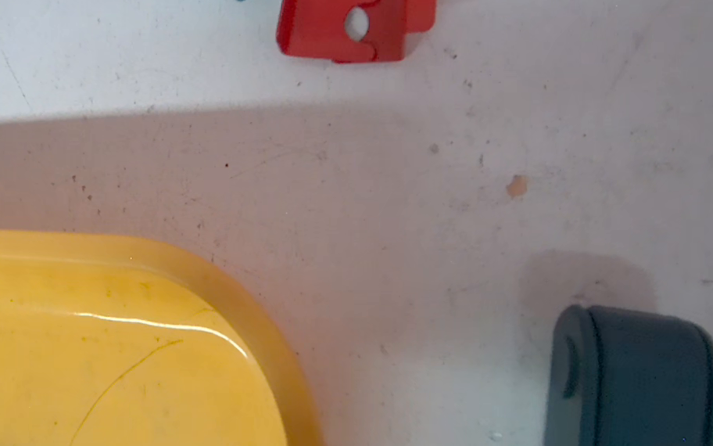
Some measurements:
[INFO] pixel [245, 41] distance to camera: 20.0 centimetres.
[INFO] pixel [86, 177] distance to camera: 19.8 centimetres.
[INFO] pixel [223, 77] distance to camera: 19.9 centimetres.
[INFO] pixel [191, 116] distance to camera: 19.8 centimetres.
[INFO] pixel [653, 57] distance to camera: 19.4 centimetres.
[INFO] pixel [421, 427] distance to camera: 18.6 centimetres.
